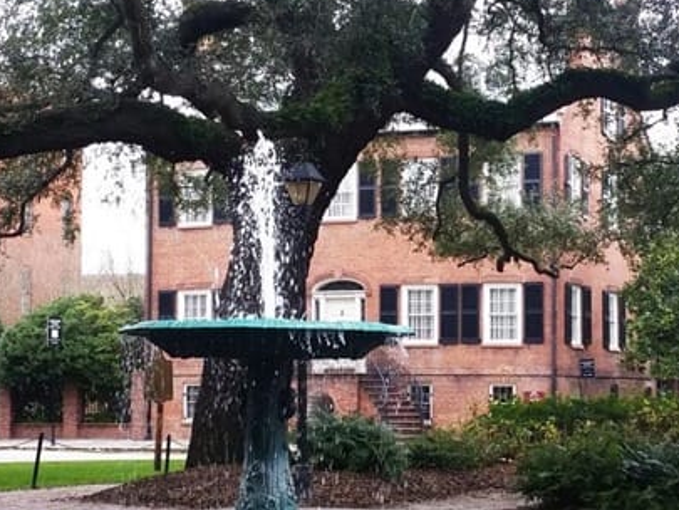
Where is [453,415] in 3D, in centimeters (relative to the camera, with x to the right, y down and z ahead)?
(336, 472, 4055)

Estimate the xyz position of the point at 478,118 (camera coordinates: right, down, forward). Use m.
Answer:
(2.05, -2.02, 20.34)

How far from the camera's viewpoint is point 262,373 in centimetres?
958

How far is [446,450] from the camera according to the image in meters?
21.4

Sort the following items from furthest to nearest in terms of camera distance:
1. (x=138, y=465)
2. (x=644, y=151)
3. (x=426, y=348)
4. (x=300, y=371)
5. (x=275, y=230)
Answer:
(x=426, y=348)
(x=138, y=465)
(x=644, y=151)
(x=275, y=230)
(x=300, y=371)

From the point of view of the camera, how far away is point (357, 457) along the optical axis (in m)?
19.2

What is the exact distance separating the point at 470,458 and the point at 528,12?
7.04 m

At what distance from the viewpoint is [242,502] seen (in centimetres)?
950

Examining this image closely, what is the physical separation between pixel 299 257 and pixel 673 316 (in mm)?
22360

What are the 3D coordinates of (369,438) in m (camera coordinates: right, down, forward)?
(0.43, 2.59, 19.44)

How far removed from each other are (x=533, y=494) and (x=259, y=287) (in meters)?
5.54

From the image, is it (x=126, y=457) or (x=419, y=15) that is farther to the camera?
(x=126, y=457)

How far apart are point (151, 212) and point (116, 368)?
579 cm

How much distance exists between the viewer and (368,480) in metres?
18.7

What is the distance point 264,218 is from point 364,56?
124 inches

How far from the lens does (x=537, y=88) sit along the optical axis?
67.1 feet

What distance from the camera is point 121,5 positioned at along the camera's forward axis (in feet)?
62.2

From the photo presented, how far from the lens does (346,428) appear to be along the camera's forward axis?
19471mm

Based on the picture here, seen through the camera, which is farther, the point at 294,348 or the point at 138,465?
the point at 138,465

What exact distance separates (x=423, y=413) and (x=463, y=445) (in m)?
18.8

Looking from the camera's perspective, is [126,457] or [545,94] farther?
[126,457]

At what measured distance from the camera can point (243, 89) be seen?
73.2ft

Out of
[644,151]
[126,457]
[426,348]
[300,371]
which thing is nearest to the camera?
[300,371]
